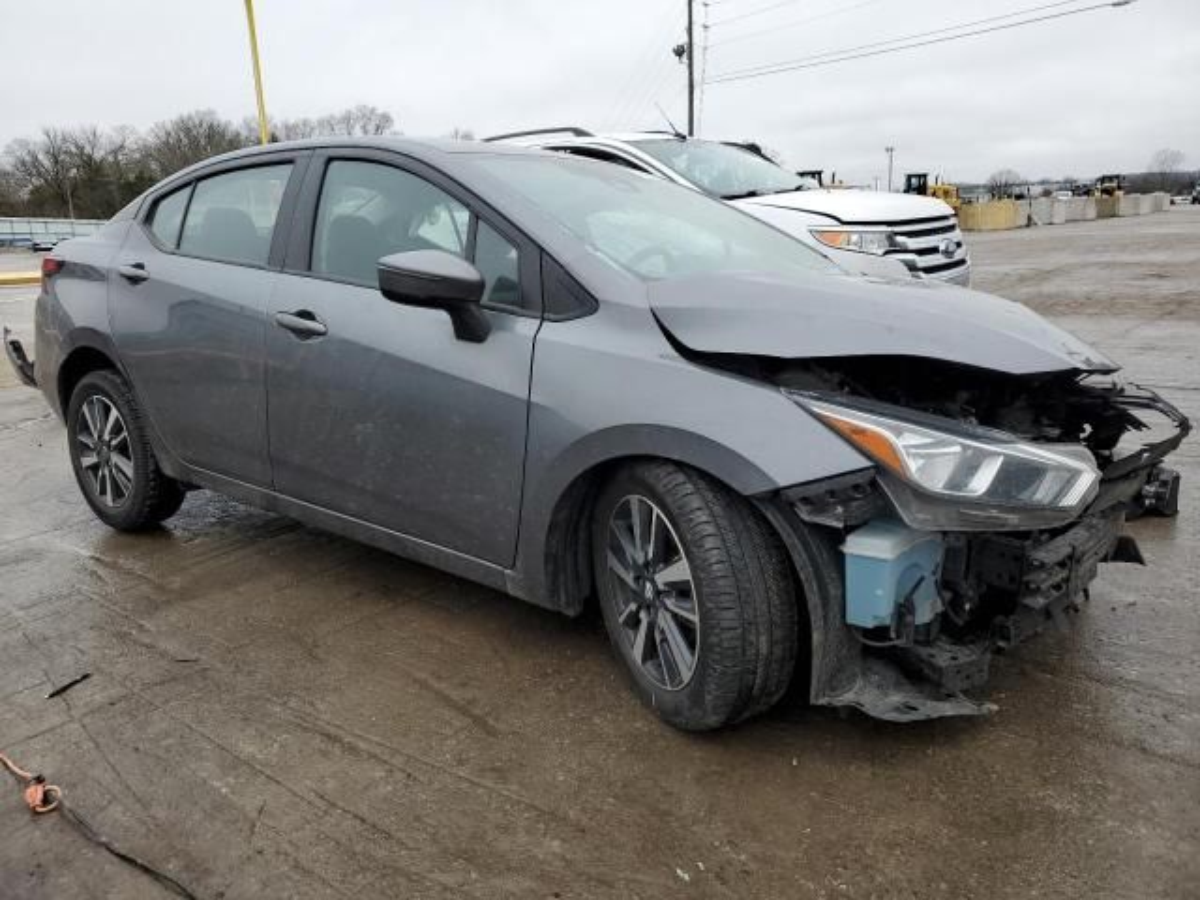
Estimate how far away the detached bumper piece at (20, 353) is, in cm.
510.5
